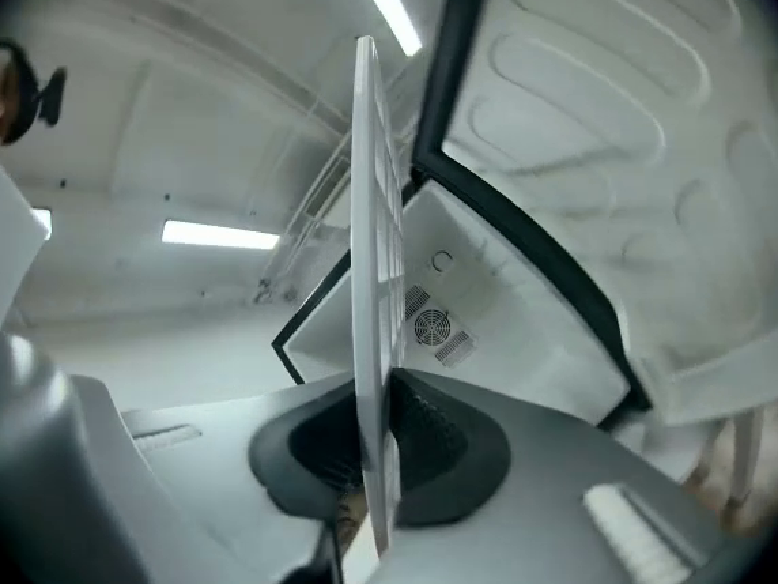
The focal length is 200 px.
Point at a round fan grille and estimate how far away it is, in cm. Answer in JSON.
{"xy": [433, 328], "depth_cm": 44.5}
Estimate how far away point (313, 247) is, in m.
3.30
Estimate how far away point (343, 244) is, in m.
3.13
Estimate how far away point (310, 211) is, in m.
2.41
